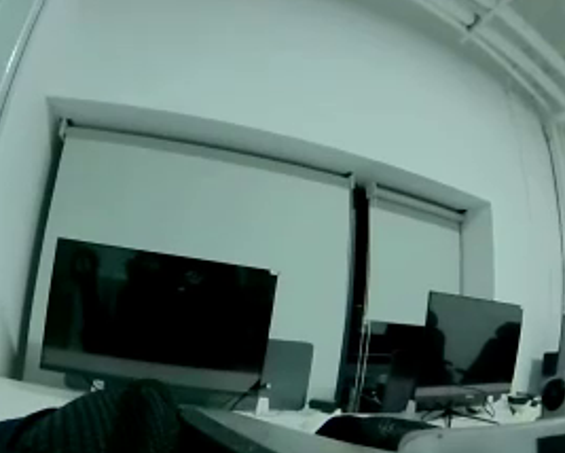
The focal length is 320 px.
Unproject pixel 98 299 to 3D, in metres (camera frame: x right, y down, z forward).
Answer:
(-0.478, 0.193, 0.734)

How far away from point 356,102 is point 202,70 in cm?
76.4

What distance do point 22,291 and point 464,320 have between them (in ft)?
5.574

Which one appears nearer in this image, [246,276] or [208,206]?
[246,276]

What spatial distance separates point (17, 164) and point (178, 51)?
0.832 meters

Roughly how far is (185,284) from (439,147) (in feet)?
5.323

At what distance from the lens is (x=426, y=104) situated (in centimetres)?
188.2

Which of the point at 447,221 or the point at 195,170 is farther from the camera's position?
the point at 447,221

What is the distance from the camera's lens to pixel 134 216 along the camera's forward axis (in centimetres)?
116.3

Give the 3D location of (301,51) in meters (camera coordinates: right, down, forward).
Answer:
(0.130, -0.857, 1.560)

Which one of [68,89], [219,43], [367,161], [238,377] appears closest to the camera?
[238,377]

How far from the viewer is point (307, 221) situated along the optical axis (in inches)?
58.91

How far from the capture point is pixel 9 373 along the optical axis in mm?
821

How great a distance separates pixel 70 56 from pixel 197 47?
55.0 centimetres

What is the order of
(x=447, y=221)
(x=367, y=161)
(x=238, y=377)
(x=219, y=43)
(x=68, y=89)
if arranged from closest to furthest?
(x=238, y=377), (x=68, y=89), (x=219, y=43), (x=367, y=161), (x=447, y=221)

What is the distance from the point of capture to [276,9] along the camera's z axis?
1588 millimetres

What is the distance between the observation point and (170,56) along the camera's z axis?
1244mm

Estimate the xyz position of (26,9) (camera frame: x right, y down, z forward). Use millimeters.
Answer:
(-722, -722, 692)

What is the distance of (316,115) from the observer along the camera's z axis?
147.6 cm

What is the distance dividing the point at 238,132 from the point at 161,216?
47.6cm

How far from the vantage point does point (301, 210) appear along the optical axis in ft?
4.903

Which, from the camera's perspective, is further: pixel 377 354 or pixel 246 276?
pixel 377 354

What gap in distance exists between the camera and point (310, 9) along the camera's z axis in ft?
5.572
